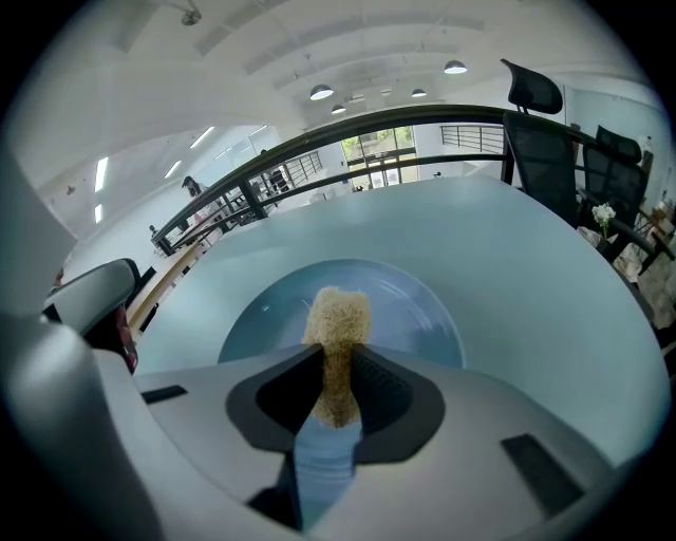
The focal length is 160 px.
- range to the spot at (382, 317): 17 centimetres
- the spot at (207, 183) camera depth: 442 centimetres
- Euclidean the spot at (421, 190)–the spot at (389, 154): 803 centimetres
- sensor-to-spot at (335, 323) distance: 10 centimetres
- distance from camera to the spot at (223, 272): 40 centimetres
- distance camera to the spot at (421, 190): 42 centimetres
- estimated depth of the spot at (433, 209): 32 centimetres
